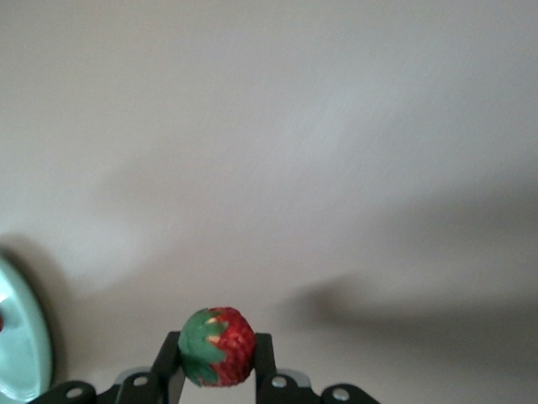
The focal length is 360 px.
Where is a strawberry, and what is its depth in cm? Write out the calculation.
Position in the image: (217, 338)
Edges: (216, 308), (216, 385)
Size in pixels = 385 - 308 = 77 px
True size ≈ 3.0 cm
Depth = focal length * true size / size in pixels = 360 * 3.0 / 77 = 14.0 cm
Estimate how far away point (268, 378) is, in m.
0.12
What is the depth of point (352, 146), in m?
0.18
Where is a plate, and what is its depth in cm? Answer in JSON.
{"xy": [8, 363], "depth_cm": 37.2}
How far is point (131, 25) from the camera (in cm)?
24.1
